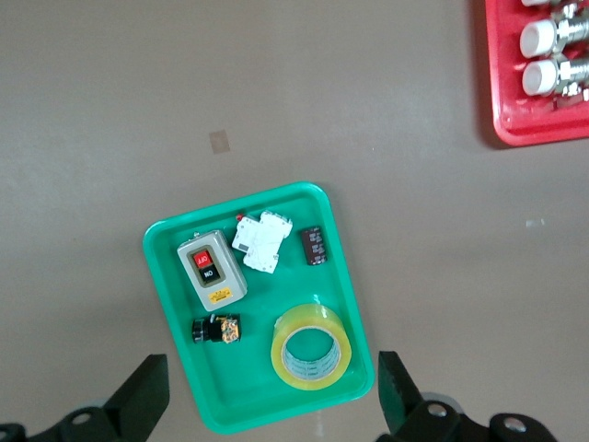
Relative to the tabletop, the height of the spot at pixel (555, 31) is 3.7cm.
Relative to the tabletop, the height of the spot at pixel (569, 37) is 3.8cm.
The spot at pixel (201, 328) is 3.0cm above the tabletop.
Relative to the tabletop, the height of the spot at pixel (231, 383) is 0.0cm.
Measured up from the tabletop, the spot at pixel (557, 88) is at 3.5cm.
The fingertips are 35.4cm off the tabletop.
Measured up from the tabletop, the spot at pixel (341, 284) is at 2.6cm.
